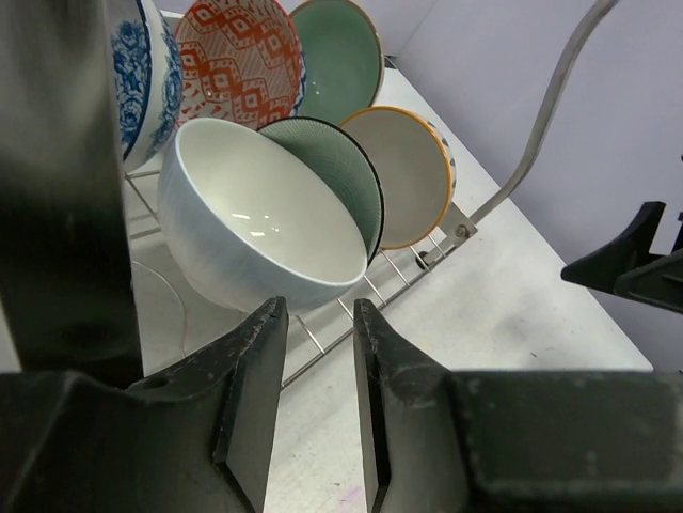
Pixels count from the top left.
(1) How far should I advance the hand so its fingertips are level with the mint green bowl at (337, 34) (meters)?
Solution: 0.309 m
(2) Along the approach vector, what's the offset from the TCP to the red patterned bowl at (240, 56) (meters)?
Solution: 0.250 m
(3) How far must the fingertips go to be at the blue-and-white bowl at (147, 77) (meters)?
Solution: 0.137 m
(4) How far does the TCP still need to travel forward to reach the level of the round green bowl at (318, 143) (meters)?
Solution: 0.130 m
(5) Left or right of the claw is the white bowl at (257, 230)?
Solution: Left
